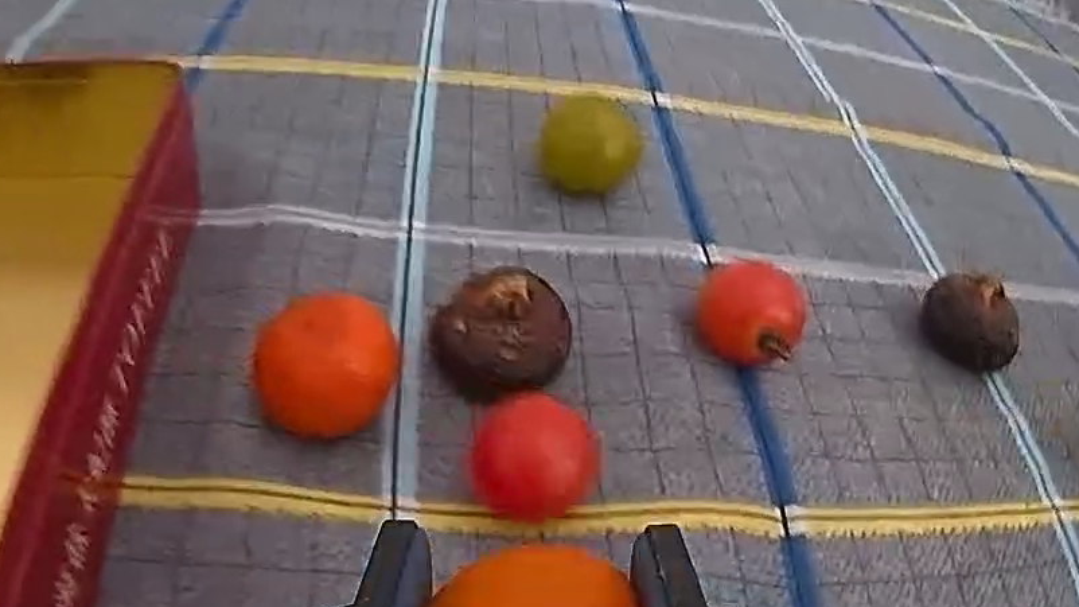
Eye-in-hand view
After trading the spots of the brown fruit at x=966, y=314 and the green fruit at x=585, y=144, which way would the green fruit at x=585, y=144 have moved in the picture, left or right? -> right
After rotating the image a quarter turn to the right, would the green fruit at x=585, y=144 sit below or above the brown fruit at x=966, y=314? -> above
